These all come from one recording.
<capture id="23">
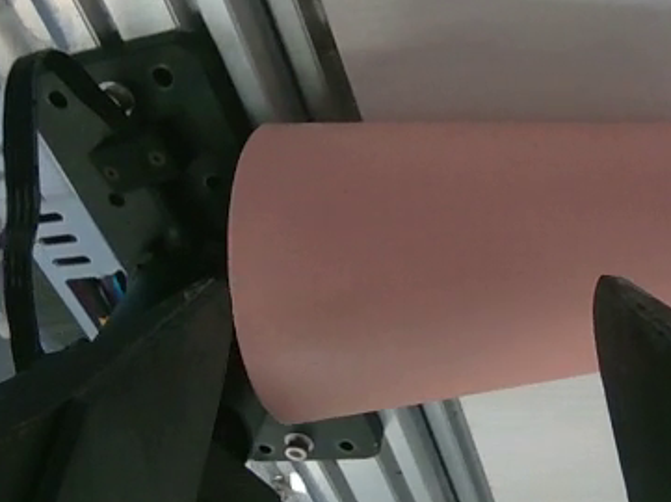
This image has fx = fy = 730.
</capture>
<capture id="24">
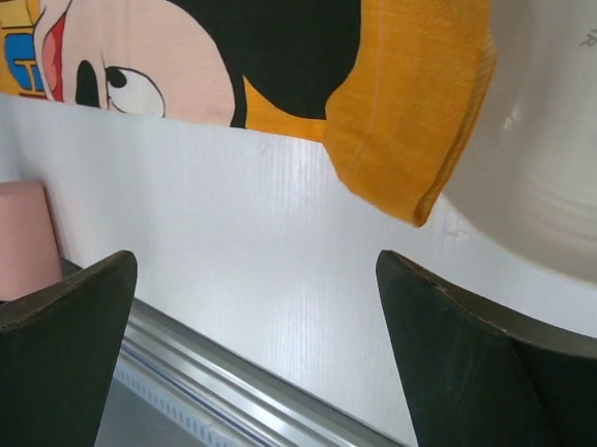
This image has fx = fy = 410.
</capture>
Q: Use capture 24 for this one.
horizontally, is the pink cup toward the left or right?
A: Left
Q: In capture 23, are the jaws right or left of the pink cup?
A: Left
